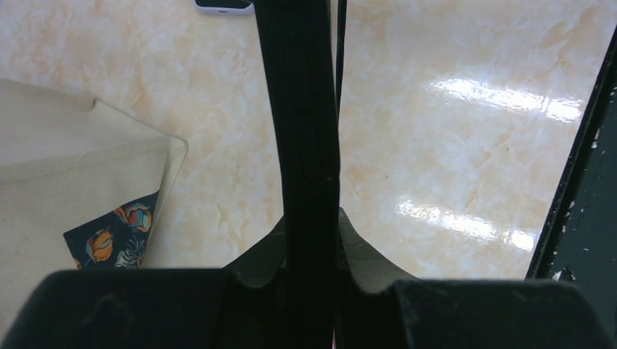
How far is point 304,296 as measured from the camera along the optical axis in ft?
0.239

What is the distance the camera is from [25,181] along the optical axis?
208 mm

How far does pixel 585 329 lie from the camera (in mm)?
30

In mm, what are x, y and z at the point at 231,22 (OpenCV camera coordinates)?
(-92, -169, 349)

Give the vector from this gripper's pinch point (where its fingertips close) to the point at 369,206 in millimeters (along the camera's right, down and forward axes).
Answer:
(56, 12, 168)

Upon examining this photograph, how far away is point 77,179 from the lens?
0.245 metres

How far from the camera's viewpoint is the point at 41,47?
0.409 m

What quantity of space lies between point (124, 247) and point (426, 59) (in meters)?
0.336

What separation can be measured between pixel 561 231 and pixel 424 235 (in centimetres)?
11.7

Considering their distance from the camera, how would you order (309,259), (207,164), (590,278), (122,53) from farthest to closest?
(122,53)
(207,164)
(590,278)
(309,259)

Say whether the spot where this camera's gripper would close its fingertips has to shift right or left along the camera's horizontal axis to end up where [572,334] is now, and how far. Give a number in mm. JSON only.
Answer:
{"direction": "right", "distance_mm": 25}

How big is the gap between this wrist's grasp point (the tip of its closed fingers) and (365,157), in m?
0.180

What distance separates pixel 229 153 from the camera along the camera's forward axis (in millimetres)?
350

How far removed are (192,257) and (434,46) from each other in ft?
1.123

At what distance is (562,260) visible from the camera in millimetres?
278

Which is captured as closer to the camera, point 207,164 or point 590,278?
point 590,278

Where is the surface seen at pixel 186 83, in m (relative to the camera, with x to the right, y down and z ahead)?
(-0.147, -0.106, 0.362)

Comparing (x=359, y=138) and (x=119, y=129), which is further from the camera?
(x=119, y=129)

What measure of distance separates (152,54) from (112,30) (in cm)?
6.8

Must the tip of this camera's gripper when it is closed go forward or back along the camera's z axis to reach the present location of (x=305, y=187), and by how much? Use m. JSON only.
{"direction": "back", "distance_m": 0.085}

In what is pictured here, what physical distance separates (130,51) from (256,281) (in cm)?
41.4

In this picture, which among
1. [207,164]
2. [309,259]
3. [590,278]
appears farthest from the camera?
[207,164]

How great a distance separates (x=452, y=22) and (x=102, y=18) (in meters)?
0.410

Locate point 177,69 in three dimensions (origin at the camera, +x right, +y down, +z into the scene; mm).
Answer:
(-158, -123, 364)

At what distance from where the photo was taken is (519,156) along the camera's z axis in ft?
0.940

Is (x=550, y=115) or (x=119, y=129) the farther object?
(x=119, y=129)

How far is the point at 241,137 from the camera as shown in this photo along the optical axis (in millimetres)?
347
